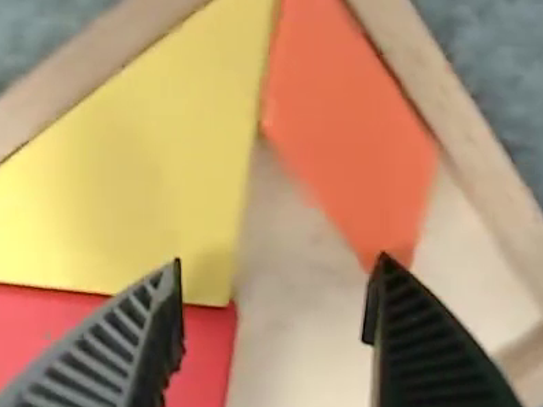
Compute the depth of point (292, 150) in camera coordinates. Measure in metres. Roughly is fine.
Estimated at 0.12 m.
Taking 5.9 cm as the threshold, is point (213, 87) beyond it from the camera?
yes
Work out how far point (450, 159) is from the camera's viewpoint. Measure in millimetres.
Estimated at 133 mm.
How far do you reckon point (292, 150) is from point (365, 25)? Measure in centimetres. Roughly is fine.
Roughly 3 cm in a straight line.
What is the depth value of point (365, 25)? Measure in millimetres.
About 122 mm.
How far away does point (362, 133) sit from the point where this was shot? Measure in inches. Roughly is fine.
I'd estimate 5 in.
